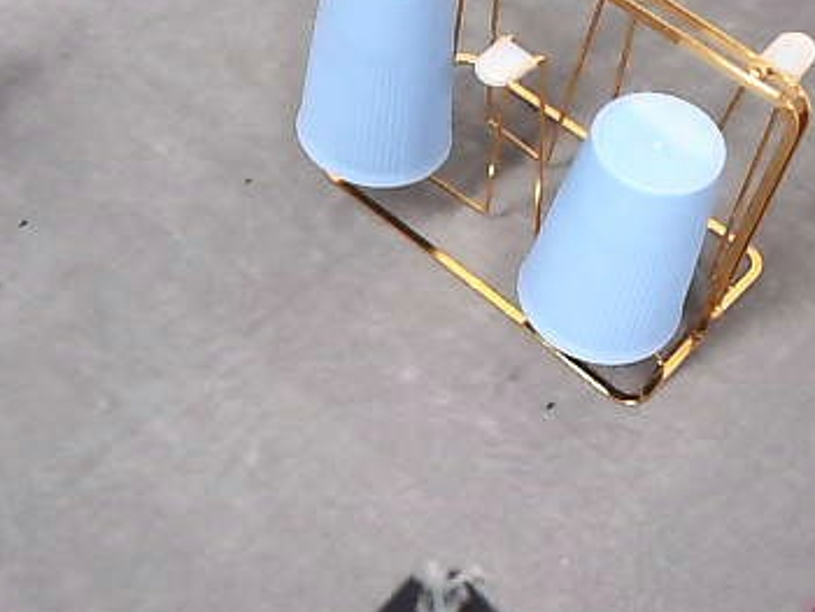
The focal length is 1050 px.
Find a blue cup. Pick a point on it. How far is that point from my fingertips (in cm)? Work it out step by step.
Where the fingertips would meet: at (446, 601), depth ≈ 13.4 cm
Blue cup: at (378, 82), depth ≈ 47.7 cm
Ahead = object depth - fingertip depth = 47.7 - 13.4 = 34.3 cm
Right of the fingertips ≈ -3.1 cm
Down from the fingertips ≈ -17.0 cm
Distance = √(ahead² + right² + down²) = √(34.3² + (-3.1)² + (-17.0)²) = 38.4 cm
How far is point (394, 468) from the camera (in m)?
0.512
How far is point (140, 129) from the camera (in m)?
0.598
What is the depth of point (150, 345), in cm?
53.4
